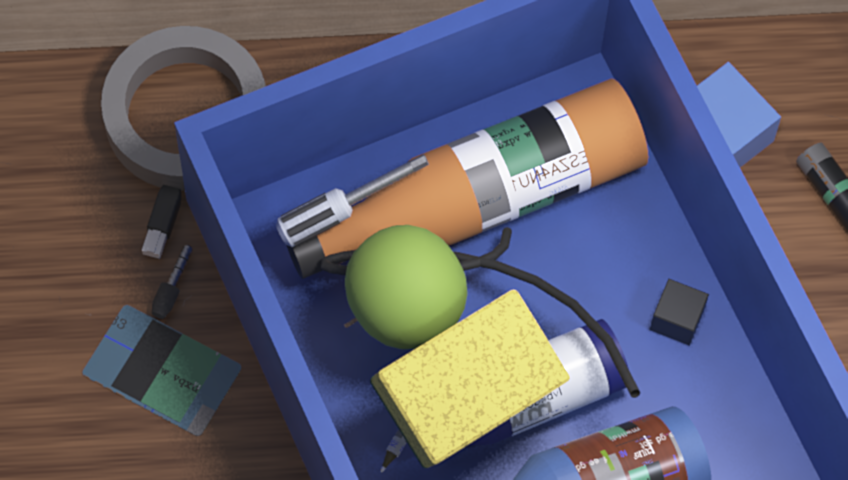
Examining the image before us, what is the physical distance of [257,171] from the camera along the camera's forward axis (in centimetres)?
185.3

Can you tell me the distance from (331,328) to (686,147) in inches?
9.84

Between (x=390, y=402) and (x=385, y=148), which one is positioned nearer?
(x=390, y=402)

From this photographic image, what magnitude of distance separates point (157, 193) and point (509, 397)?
30.2 centimetres

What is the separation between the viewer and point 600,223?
1.872 m

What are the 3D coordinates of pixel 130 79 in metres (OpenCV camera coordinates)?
(-0.189, -0.103, 1.883)

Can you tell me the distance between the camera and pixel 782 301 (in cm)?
173.7

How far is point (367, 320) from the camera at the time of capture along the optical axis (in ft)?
5.720

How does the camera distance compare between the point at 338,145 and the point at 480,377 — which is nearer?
the point at 480,377

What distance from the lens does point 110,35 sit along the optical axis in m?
2.899

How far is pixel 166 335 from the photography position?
6.043 feet

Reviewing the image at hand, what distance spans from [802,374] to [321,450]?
296 millimetres

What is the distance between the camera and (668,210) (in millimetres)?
1876

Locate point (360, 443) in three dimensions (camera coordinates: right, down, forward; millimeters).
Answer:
(-39, 126, 1815)

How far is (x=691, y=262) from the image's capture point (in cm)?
186.3

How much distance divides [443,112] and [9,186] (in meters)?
0.283
